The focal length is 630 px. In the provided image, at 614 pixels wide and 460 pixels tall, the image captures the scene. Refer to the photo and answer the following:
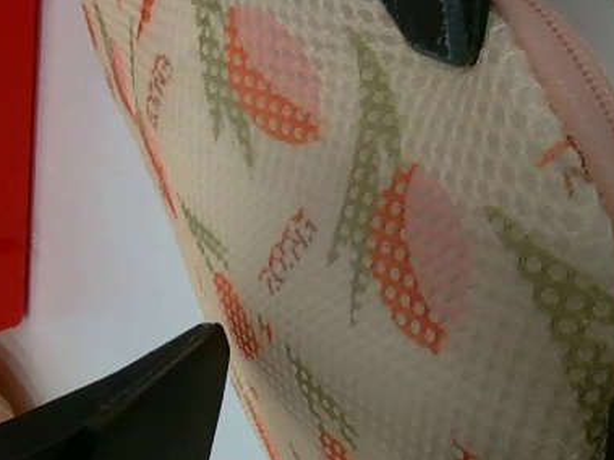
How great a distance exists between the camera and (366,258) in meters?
0.105

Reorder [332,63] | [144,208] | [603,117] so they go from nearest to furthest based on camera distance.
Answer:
[603,117], [332,63], [144,208]

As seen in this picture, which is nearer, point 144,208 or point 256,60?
point 256,60

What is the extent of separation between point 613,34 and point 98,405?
0.132 metres

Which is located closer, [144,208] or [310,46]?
[310,46]

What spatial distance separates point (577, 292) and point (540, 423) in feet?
0.069

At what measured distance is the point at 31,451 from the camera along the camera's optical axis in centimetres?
7.9

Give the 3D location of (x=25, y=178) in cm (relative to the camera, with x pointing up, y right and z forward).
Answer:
(2.7, -14.8, 35.5)

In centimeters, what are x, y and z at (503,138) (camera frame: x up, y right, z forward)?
(1.2, 2.6, 8.4)

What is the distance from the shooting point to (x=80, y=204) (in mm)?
329

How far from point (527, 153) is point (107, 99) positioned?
9.82 inches

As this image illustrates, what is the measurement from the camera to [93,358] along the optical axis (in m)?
0.343

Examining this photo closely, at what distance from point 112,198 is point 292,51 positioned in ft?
0.702

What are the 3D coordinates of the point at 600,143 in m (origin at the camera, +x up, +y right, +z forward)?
(0.011, 0.037, 0.077)

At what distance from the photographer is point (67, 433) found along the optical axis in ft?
0.285

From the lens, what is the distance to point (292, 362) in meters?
0.129

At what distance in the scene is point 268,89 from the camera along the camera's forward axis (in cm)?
11.7

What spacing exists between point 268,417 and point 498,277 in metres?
0.083

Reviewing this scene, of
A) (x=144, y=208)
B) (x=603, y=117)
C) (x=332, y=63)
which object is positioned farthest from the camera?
(x=144, y=208)

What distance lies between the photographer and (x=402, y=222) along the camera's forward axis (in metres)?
0.097

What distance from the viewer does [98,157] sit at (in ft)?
1.016

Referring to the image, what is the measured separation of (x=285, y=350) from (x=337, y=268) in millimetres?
28

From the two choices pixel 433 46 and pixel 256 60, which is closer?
pixel 433 46
